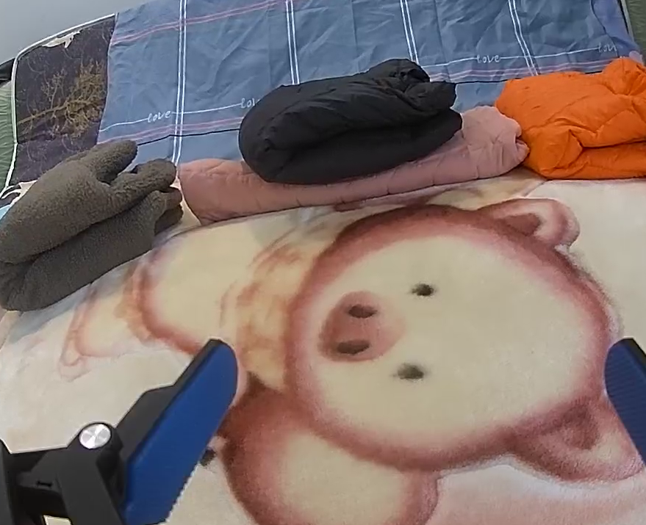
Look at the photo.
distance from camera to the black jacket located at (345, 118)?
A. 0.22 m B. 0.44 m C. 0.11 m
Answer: B
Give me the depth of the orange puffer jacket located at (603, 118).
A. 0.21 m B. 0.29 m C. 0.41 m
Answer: C
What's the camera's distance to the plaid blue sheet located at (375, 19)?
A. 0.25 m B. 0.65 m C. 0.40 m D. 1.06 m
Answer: D
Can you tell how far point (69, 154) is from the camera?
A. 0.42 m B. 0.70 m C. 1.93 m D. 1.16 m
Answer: D
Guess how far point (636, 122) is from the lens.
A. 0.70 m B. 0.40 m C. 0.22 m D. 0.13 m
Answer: B
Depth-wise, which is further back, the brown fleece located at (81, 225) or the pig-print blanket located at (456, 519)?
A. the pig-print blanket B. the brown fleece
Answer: B
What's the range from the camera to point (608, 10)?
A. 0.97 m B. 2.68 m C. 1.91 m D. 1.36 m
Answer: A
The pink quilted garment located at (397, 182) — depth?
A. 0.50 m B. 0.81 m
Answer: A
